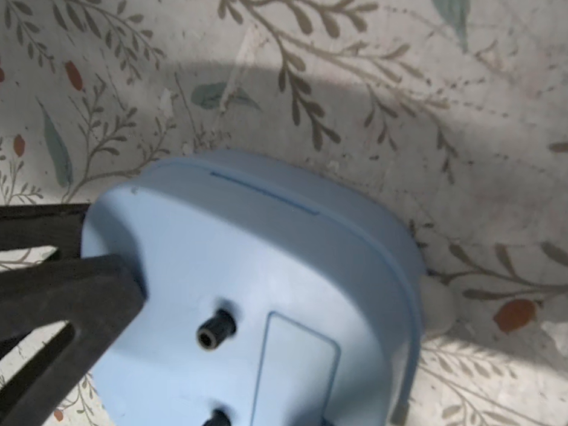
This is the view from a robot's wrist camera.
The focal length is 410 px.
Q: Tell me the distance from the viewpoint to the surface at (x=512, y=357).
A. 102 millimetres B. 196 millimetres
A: A
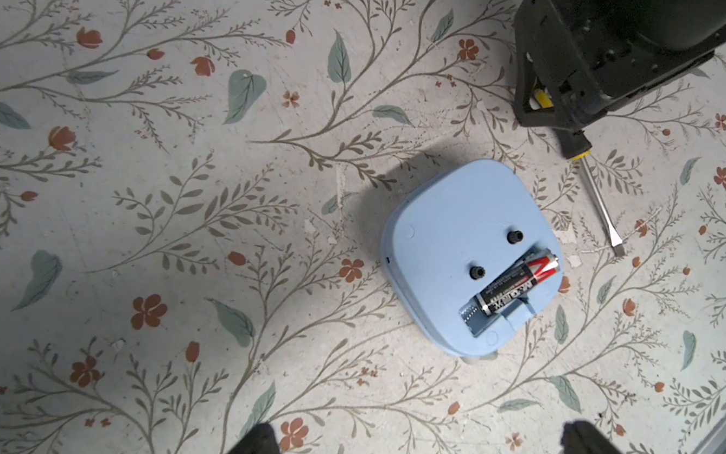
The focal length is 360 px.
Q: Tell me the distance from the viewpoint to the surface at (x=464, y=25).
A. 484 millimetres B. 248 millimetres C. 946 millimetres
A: B
